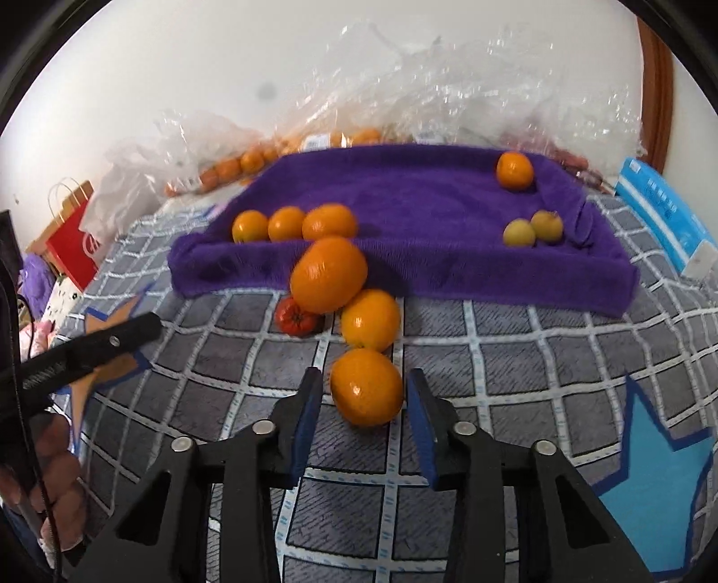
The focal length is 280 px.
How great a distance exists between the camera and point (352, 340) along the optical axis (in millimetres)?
136

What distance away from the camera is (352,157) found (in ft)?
0.958

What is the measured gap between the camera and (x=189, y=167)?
0.309 meters

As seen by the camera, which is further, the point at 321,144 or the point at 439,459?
the point at 321,144

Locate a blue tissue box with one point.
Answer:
(663, 210)

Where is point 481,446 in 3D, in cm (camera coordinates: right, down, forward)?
(3.3, 4.0, 6.6)

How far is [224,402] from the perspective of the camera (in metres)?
0.131

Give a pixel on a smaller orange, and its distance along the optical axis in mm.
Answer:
(369, 319), 133 mm

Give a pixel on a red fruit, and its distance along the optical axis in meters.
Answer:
(295,316), 0.150 meters

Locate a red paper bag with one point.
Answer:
(74,250)

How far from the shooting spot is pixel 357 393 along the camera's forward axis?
0.336 feet

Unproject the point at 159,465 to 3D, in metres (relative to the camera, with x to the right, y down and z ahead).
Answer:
(-0.056, 0.044, 0.050)

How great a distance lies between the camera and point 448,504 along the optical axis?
0.086 m

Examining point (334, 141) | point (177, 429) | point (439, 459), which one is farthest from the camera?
point (334, 141)

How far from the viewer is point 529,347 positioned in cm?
13.3

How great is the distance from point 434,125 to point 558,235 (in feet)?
0.714

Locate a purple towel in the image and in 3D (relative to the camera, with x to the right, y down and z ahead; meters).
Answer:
(426,197), at (0.060, -0.103, 0.245)

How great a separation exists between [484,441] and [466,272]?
0.102 meters

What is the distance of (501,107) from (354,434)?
0.355m

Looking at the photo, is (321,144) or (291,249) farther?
(321,144)

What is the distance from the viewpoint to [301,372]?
142mm

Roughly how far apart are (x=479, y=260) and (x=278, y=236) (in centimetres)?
14.4
